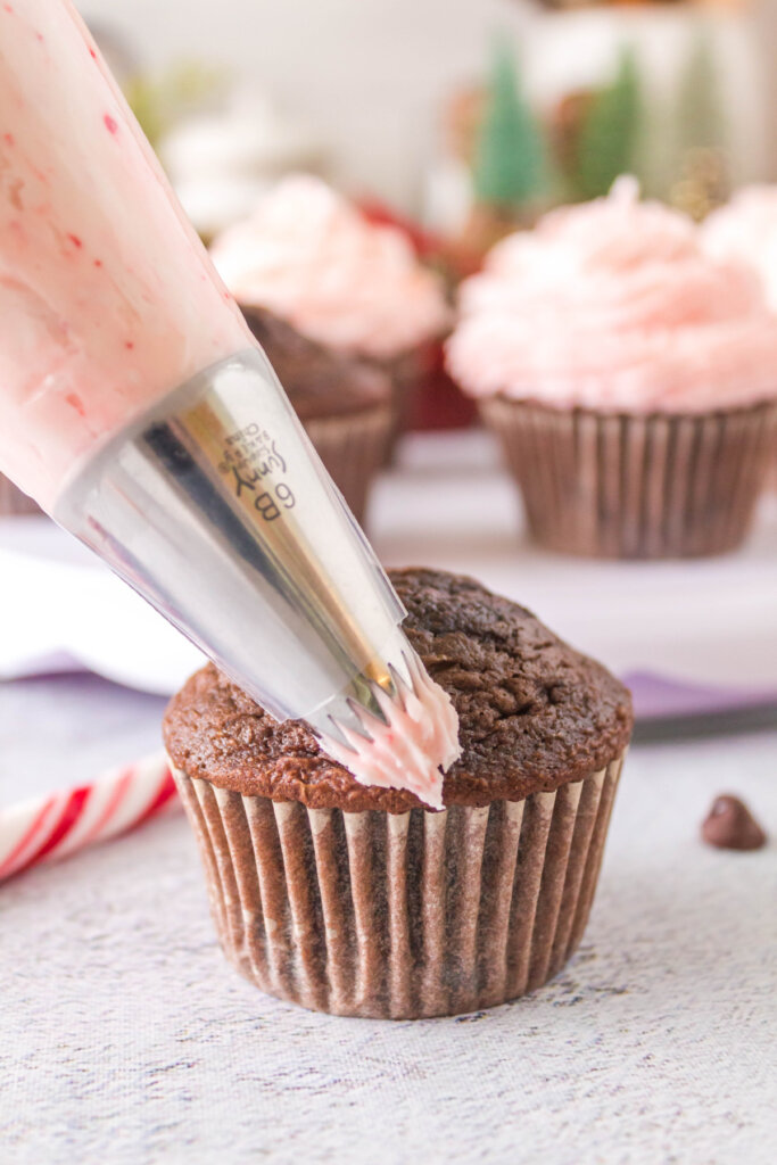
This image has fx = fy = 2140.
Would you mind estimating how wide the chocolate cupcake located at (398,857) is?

The estimated width of the chocolate cupcake located at (398,857) is 7 cm.

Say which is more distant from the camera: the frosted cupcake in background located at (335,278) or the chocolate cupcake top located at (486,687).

Between the frosted cupcake in background located at (335,278) and the chocolate cupcake top located at (486,687), the greater distance from the camera belongs to the frosted cupcake in background.

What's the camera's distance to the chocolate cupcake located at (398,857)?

The z-distance from the camera to the chocolate cupcake located at (398,857) is 32 cm.

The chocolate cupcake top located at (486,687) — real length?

The estimated length of the chocolate cupcake top located at (486,687) is 7 cm.

